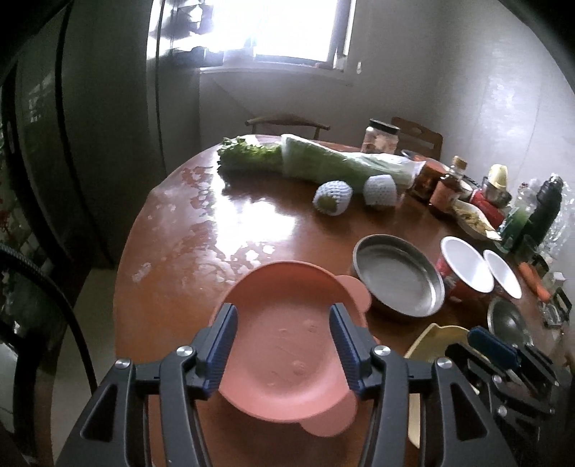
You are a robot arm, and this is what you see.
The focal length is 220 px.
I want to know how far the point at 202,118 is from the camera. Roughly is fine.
It's roughly 109 centimetres from the lens.
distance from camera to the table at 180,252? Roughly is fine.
Roughly 26 centimetres from the viewpoint.
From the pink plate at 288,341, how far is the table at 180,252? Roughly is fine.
Roughly 17 centimetres in a straight line.
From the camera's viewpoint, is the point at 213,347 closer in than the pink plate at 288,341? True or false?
True.
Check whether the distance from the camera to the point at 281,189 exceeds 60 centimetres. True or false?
False.
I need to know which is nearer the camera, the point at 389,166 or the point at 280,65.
Pretty sure it's the point at 389,166.
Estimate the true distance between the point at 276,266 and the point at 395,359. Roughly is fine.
Somewhere around 17 centimetres.
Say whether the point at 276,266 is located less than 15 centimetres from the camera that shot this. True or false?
False.
